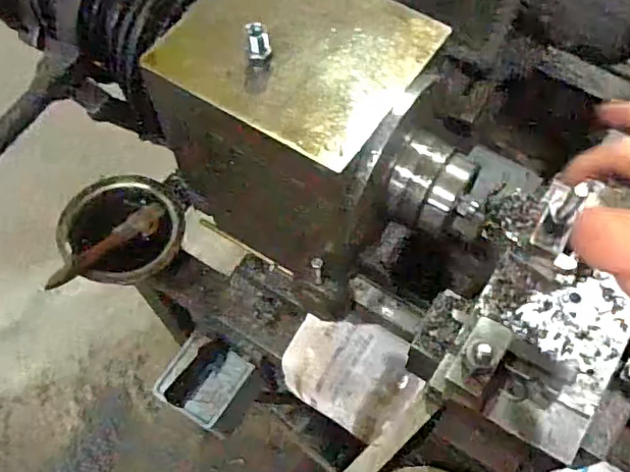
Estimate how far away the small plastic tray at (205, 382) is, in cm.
66.7
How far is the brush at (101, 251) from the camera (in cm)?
62.9
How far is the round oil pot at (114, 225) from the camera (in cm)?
64.6
